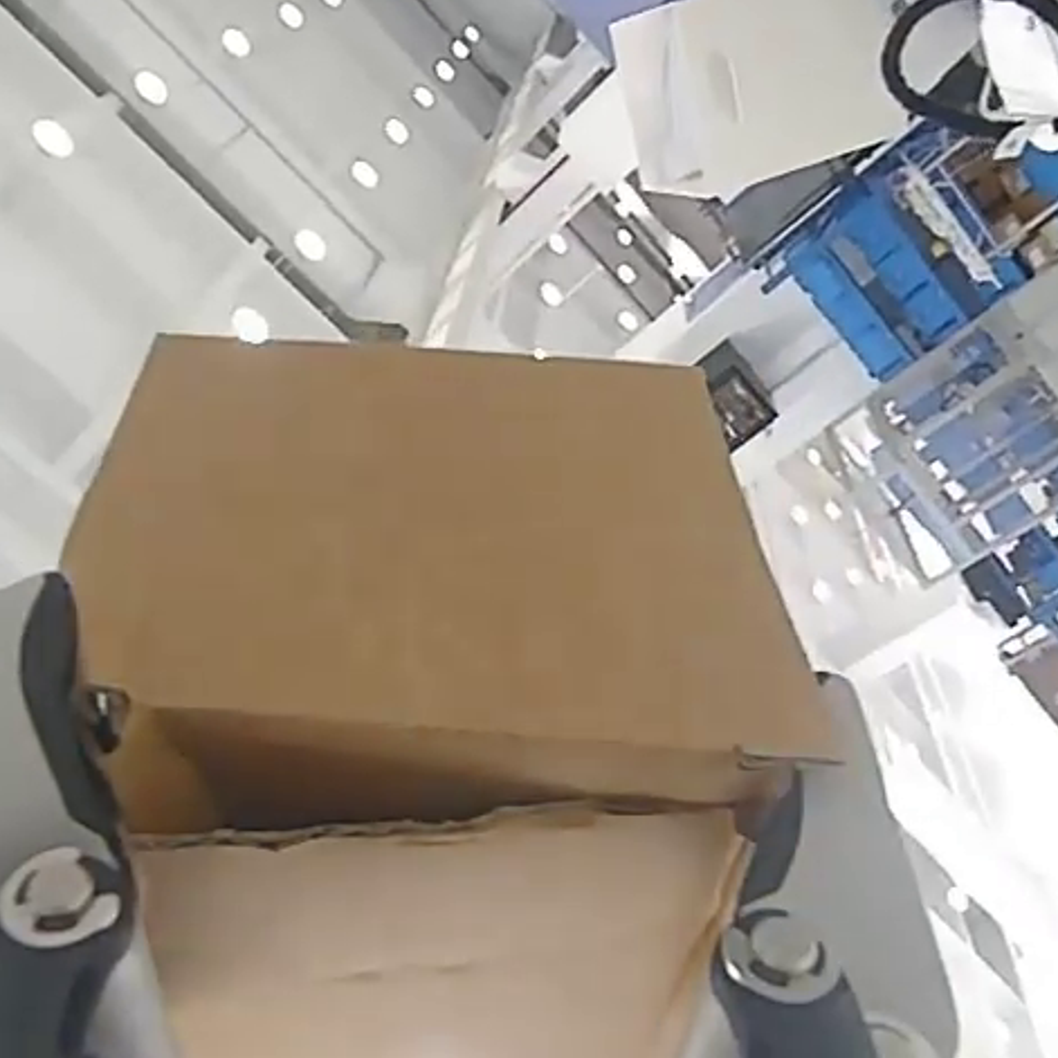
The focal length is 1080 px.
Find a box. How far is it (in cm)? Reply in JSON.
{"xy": [448, 650], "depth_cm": 11.4}
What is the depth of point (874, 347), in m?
7.328
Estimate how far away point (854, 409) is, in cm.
725.6
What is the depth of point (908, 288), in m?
7.096
